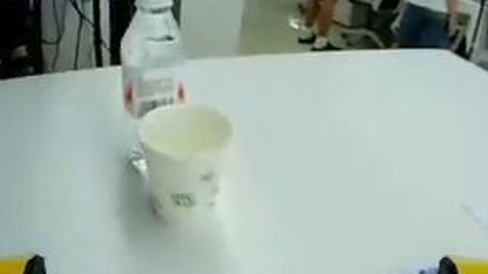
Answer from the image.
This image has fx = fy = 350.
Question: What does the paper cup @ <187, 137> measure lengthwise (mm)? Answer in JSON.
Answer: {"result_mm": 97}

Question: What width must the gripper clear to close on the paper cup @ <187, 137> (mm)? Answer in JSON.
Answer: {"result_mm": 54}

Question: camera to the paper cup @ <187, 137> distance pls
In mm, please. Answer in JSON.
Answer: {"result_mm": 286}

